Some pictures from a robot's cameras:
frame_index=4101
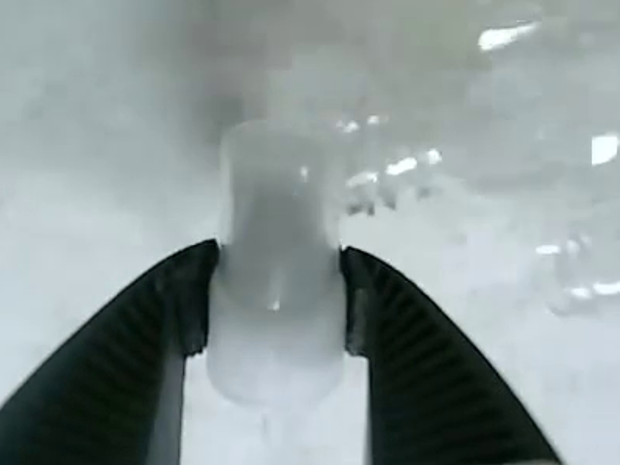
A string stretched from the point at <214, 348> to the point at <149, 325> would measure 2.2 centimeters.
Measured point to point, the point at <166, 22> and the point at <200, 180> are 3.5 centimeters apart.
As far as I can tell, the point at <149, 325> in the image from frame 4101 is 11.3 centimeters from the camera.
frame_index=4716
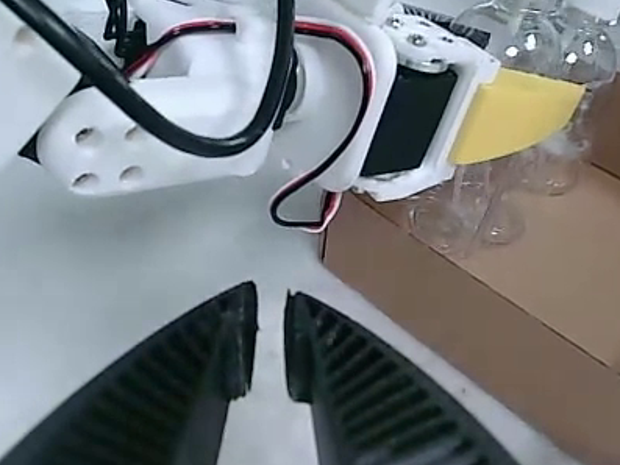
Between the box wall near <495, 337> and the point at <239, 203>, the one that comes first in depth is the box wall near <495, 337>.
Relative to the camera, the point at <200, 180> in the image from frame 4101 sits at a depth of 15.6 centimeters.
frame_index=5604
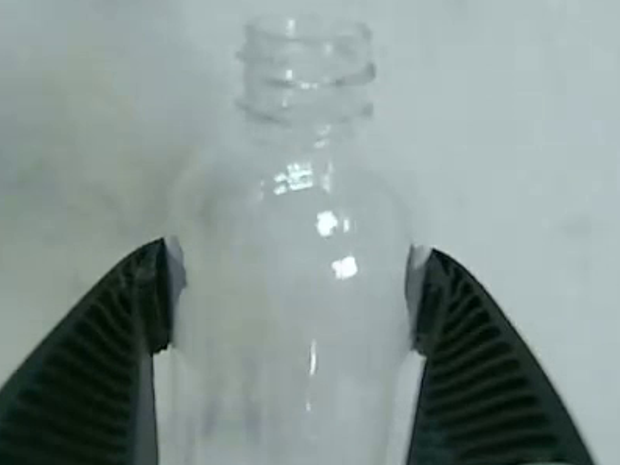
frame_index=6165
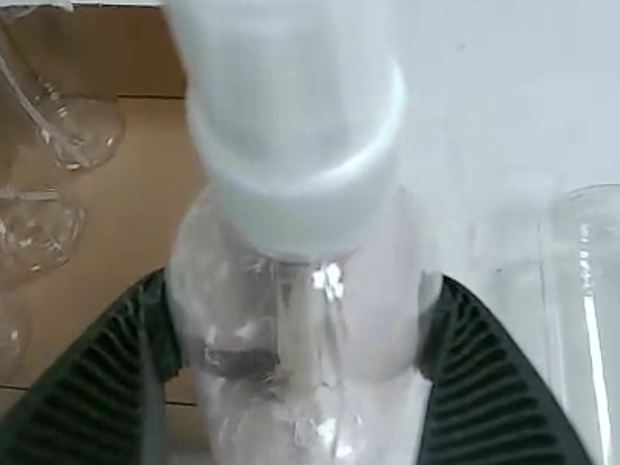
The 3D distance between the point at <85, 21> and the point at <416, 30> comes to 15.5 centimeters.
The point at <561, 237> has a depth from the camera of 26.8 centimeters.
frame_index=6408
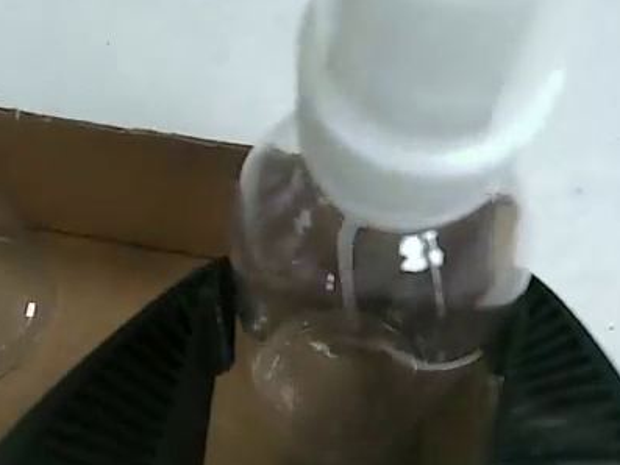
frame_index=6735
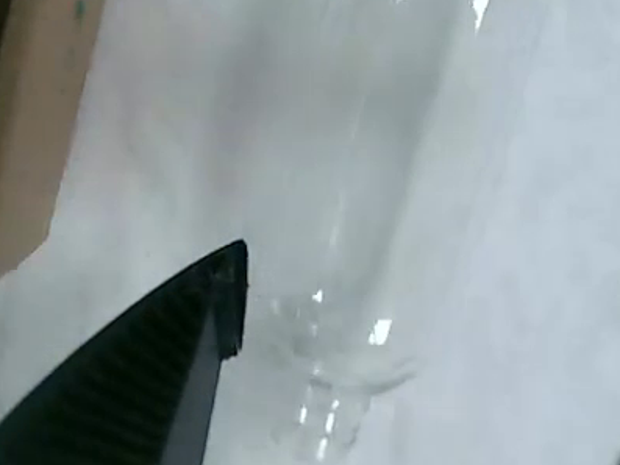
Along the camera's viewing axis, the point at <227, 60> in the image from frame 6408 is 22.0 centimeters out.
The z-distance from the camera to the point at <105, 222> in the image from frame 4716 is 31.0 centimeters.
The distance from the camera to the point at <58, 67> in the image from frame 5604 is 15.5 centimeters.
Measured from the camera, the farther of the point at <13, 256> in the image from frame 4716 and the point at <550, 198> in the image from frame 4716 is the point at <550, 198> in the image from frame 4716.
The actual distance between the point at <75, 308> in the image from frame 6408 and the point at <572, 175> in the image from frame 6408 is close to 14.2 centimeters.
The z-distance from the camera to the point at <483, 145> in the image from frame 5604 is 17.2 centimeters.
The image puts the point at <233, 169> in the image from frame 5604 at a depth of 15.3 centimeters.
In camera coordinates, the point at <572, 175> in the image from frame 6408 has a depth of 20.0 centimeters.
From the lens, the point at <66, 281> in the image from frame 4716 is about 28.7 centimeters away.
